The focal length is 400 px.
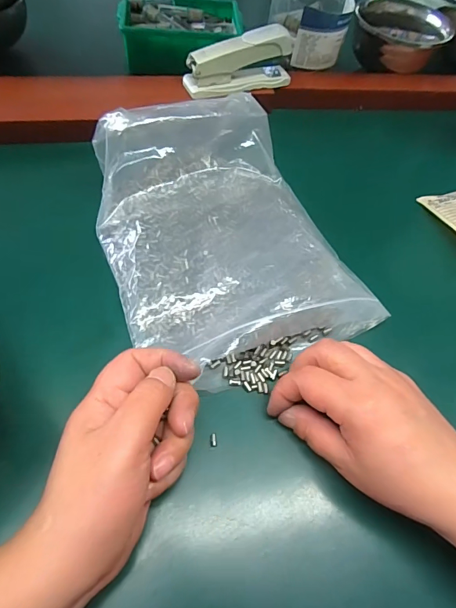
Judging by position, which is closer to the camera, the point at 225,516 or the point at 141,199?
the point at 225,516

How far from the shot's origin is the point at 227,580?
0.221m

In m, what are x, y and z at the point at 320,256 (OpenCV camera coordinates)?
(0.081, -0.041, 0.346)

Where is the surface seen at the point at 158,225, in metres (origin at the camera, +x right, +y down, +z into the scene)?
(-0.061, -0.068, 0.345)

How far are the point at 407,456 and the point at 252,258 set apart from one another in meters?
0.196

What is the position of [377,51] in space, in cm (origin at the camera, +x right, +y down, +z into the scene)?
(19.5, -32.8, 51.5)

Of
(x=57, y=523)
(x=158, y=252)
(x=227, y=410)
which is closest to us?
(x=57, y=523)

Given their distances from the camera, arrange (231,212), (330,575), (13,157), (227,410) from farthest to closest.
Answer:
(13,157) → (231,212) → (227,410) → (330,575)

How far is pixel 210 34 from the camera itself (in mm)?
476

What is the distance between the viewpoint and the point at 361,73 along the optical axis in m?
0.544

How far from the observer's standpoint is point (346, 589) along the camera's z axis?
22.1cm

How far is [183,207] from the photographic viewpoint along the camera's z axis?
363mm

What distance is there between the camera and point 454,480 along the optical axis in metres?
0.209

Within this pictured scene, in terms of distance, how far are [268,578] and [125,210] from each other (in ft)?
0.940

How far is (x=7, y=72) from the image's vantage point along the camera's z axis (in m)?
0.511

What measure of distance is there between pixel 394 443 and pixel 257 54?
41.0 centimetres

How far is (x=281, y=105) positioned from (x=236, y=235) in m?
0.222

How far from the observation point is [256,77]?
17.89 inches

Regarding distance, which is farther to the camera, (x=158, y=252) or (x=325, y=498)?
(x=158, y=252)

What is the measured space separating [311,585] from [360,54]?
599mm

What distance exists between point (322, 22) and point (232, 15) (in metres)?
0.130

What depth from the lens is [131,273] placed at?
1.017 ft

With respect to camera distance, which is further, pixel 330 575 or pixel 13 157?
pixel 13 157
